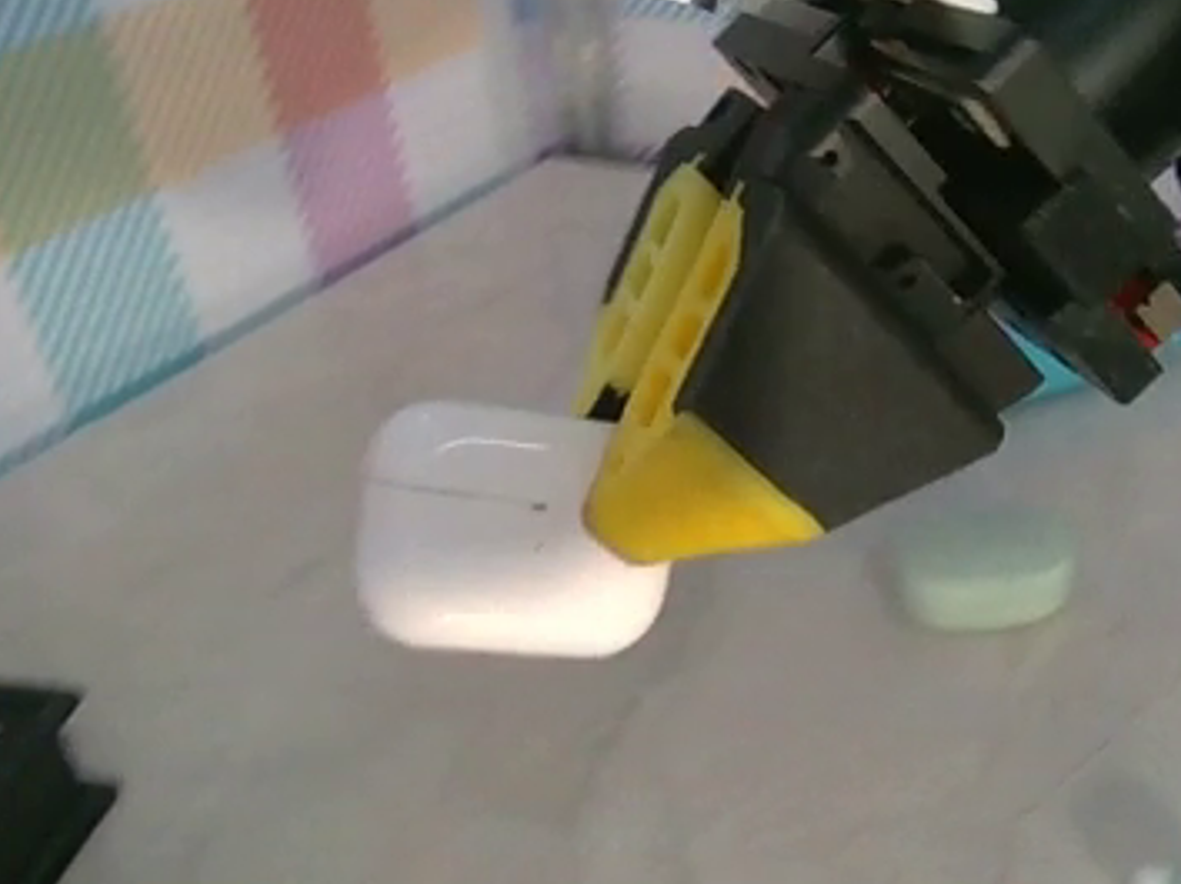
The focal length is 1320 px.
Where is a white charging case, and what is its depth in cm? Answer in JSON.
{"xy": [478, 562], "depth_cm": 23.4}
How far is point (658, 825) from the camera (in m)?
0.377
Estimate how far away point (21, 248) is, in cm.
61.4
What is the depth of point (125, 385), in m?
0.675
